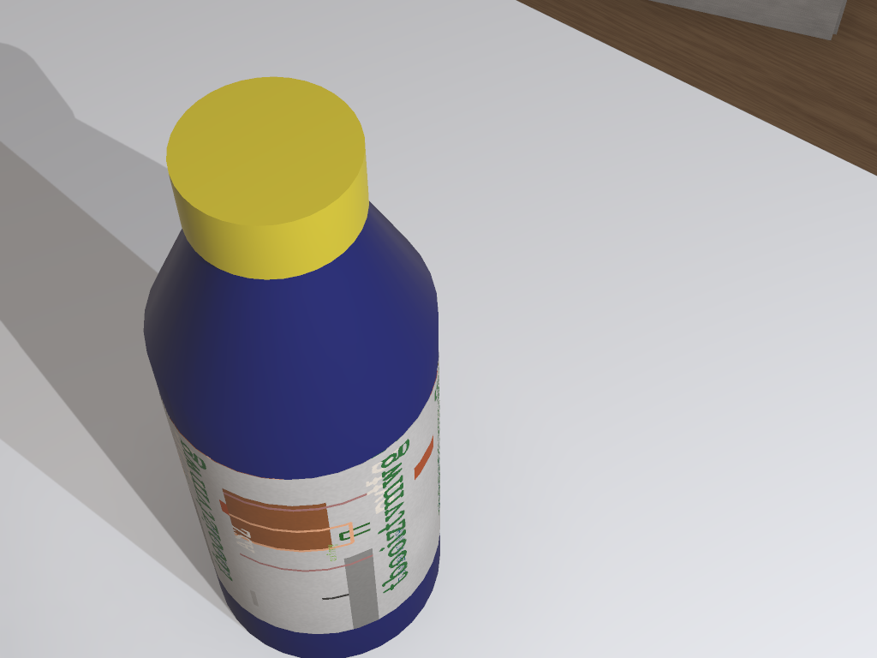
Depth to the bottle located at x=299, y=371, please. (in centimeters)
I'd estimate 22.7 cm.

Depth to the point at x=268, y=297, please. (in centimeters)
I'd estimate 21.9 cm.

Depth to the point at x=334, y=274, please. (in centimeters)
I'd estimate 22.1 cm.

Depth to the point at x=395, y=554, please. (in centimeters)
I'd estimate 28.3 cm.

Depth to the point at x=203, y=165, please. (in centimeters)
I'd estimate 21.1 cm.

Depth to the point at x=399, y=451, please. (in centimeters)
I'd estimate 25.2 cm.

